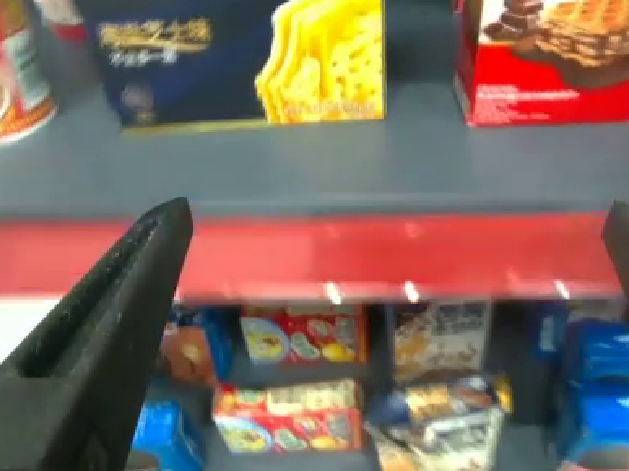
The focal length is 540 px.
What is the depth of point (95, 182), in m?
0.29
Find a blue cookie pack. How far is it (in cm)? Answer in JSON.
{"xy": [166, 458], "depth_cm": 54.1}
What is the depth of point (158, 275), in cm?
10.3
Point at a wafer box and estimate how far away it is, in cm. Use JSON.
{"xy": [238, 31], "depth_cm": 28.2}
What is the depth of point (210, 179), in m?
0.29
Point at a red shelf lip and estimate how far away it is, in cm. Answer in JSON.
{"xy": [530, 257], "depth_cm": 26.7}
